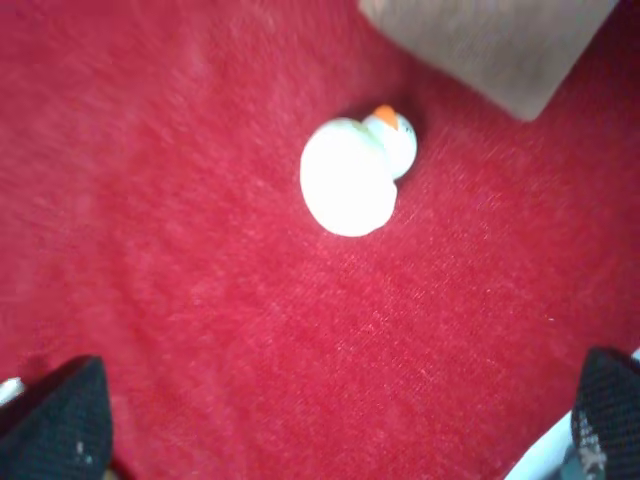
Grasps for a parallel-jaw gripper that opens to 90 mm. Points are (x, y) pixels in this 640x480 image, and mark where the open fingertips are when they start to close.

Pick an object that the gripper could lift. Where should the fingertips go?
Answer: [[283, 123], [414, 195]]

